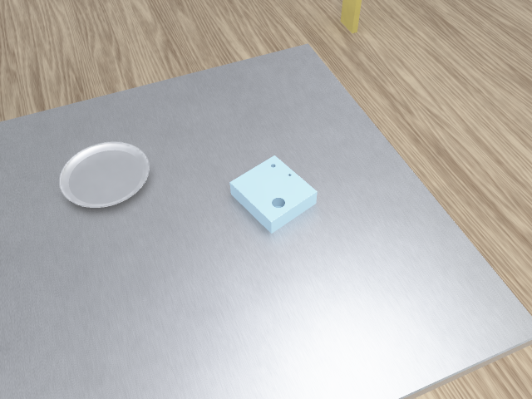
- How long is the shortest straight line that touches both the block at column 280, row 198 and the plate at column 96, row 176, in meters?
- 0.14 metres
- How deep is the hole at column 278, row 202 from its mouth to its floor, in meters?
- 0.02 metres
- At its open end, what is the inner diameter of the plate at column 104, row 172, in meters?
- 0.15 metres
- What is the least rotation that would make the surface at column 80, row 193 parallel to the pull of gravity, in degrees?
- 90 deg
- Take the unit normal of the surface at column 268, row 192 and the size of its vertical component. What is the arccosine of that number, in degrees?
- 0 deg
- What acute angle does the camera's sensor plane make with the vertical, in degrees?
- 50 deg
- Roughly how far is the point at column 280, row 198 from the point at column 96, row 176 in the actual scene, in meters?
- 0.32 metres
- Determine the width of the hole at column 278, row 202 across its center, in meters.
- 0.02 metres
